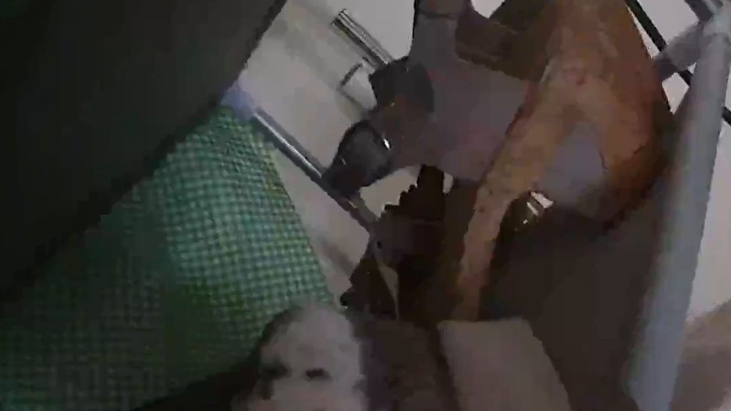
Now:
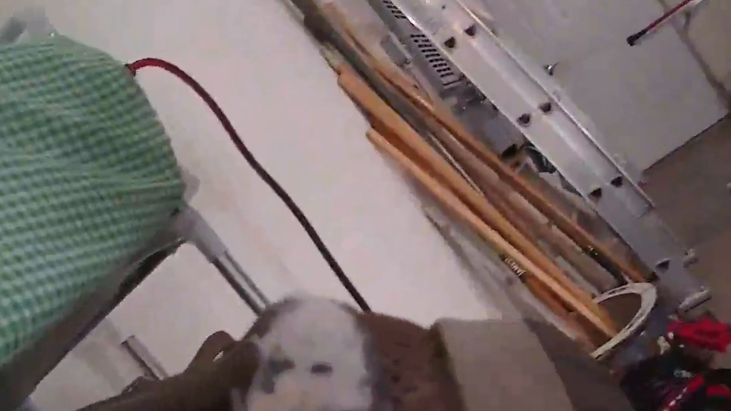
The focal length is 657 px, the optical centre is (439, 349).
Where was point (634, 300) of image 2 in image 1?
out of view
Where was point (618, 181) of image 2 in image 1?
out of view
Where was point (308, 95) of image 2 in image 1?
out of view
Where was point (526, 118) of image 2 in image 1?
out of view
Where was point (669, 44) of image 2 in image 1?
out of view
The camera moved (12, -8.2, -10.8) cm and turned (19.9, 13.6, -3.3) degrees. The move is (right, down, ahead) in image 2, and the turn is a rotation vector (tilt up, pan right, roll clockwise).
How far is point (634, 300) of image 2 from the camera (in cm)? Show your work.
Same point in image 1: out of view, so can't triangulate
Estimated depth ≈ 153.9 cm
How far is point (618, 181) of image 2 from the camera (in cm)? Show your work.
Same point in image 1: out of view, so can't triangulate
Estimated depth ≈ 192.8 cm
